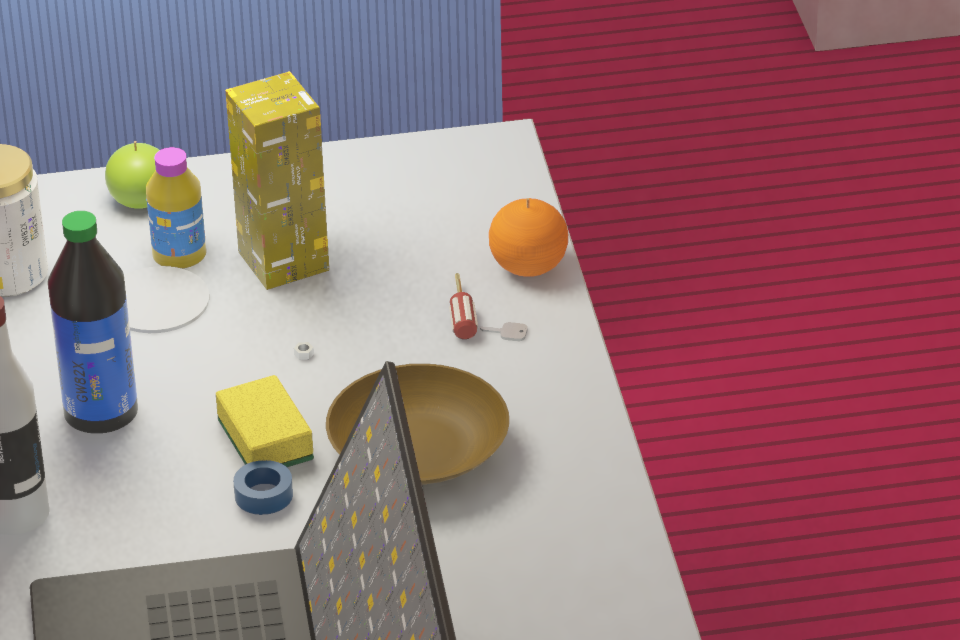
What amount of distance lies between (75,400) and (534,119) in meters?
1.595

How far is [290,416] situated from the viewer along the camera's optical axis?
299.2cm

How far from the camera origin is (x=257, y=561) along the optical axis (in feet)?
9.424

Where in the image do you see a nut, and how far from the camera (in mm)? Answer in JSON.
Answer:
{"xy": [303, 350], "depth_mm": 3120}

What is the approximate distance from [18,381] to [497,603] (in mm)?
448

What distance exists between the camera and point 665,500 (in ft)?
12.752

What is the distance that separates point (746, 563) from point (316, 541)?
1.062 meters

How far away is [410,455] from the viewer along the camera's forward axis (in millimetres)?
2683

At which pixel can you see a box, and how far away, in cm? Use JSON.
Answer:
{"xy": [278, 179], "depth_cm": 312.6}

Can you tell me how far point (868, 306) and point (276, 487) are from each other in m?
1.407

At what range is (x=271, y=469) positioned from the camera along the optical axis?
2.959m

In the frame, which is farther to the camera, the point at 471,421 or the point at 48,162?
the point at 48,162

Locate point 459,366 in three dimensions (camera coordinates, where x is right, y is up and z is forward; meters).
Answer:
(-0.019, -0.043, 3.098)

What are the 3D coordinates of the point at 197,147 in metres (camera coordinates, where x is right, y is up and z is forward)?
(-0.309, 0.189, 3.669)

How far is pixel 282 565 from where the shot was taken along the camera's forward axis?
2868 mm

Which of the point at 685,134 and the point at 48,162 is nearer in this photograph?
the point at 48,162

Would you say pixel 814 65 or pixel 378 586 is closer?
pixel 378 586

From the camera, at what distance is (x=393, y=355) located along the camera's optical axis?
311.3cm

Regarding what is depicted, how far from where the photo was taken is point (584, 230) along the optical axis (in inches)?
169.58
